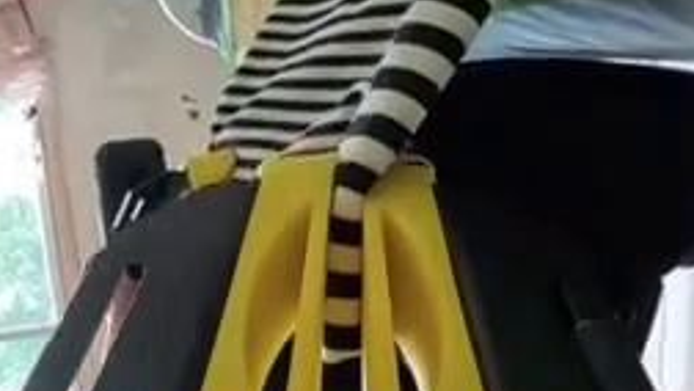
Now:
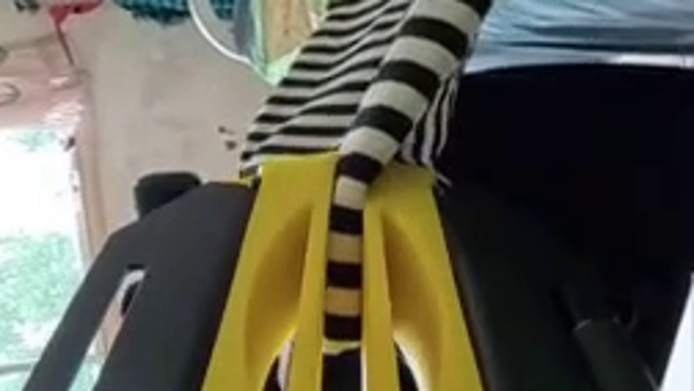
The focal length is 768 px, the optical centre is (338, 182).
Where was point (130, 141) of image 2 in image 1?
[93, 110]
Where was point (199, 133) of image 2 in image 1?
[162, 101]
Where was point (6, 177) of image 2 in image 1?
out of view
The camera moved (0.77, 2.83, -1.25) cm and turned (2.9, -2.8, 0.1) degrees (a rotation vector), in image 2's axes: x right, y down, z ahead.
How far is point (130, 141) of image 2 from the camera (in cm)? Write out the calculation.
Same point in image 1: (93, 110)
Lens distortion: too large to triangulate
Depth ≈ 280.1 cm
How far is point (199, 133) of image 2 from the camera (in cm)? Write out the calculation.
Same point in image 1: (162, 101)
Lens distortion: small
With the camera's turn undone = (162, 101) rotated by (-2.9, 2.8, -0.1) degrees = (202, 141)
Disparity in y = 141 - 133 = 8 px, too small to triangulate
Depth ≈ 284.6 cm
